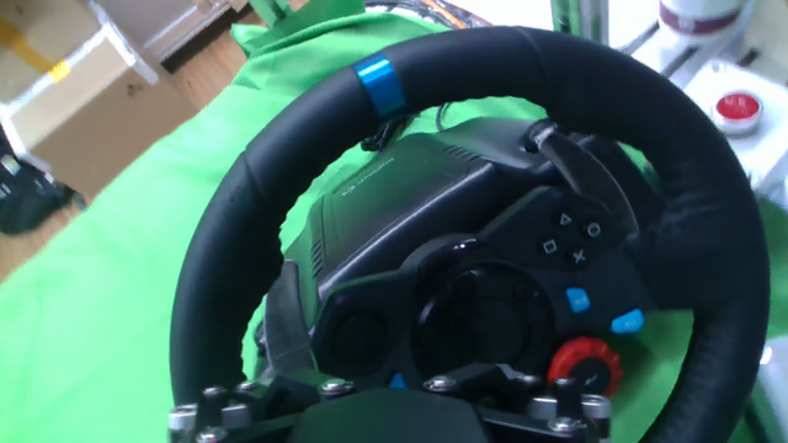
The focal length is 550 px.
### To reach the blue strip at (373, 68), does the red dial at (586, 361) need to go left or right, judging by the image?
left

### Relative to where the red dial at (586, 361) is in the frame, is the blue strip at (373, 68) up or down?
up

